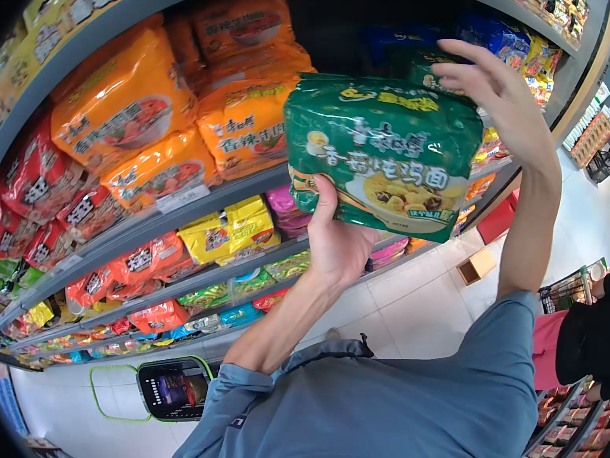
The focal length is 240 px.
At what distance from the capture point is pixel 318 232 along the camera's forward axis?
259 millimetres

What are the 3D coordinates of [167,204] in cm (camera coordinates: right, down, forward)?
(-25.0, -4.3, 38.0)

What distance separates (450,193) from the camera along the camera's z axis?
0.19 m

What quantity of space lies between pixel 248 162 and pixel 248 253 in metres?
0.32

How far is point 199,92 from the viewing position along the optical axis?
13.01 inches

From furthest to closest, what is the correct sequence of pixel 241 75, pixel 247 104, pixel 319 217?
pixel 241 75 > pixel 247 104 > pixel 319 217

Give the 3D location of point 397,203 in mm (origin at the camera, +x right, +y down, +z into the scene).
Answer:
(92, -25, 224)

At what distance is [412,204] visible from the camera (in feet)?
0.71

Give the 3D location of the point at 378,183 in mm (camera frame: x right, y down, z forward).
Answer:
(70, -43, 219)

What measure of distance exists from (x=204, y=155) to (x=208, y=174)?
0.133 feet

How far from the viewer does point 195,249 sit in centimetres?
45.8

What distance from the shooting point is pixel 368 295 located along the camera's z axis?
149.0 centimetres

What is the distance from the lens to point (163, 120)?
25.7cm

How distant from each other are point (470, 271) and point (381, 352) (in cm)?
91.9

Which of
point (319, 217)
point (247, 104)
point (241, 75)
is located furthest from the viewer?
point (241, 75)

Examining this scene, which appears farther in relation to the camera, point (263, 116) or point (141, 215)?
point (141, 215)

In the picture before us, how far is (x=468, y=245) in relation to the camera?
158.8cm

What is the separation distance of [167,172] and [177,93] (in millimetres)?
130

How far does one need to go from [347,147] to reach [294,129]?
0.06 m

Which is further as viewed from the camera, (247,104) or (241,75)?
(241,75)

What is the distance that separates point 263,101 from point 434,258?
1.63m

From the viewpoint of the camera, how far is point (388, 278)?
4.969 feet
